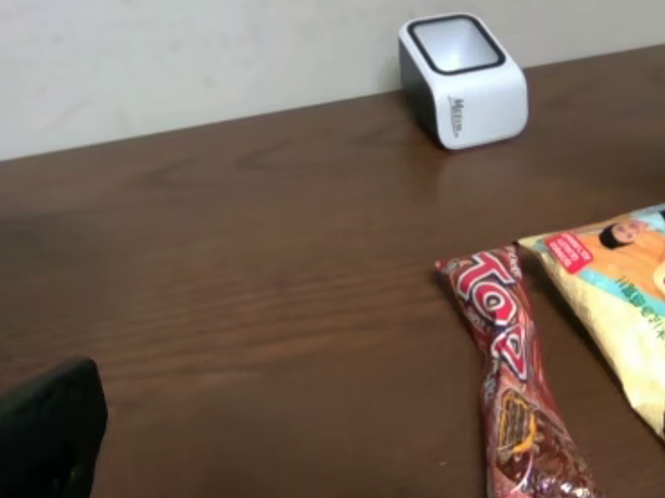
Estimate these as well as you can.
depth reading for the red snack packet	235 mm.
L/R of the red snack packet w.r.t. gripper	Right.
